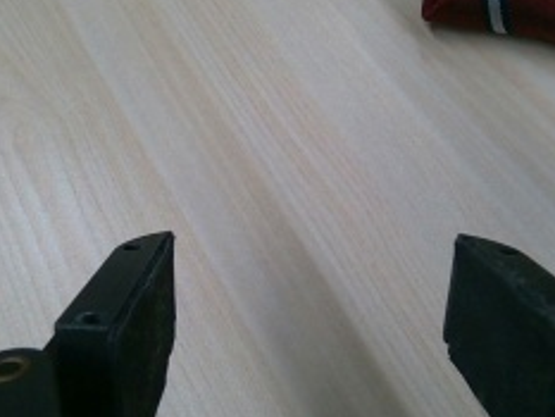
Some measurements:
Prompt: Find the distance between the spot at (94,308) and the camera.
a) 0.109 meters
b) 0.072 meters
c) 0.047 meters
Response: b

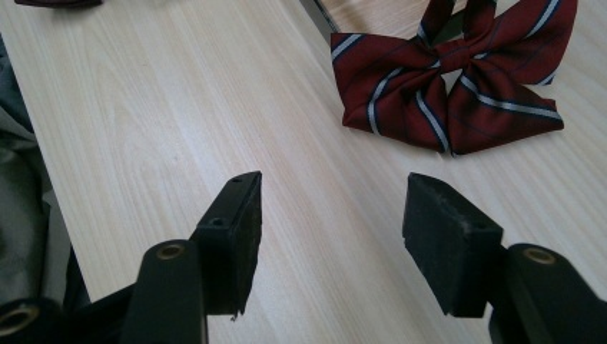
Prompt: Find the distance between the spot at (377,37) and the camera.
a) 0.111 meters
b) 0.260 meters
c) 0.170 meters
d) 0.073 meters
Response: c

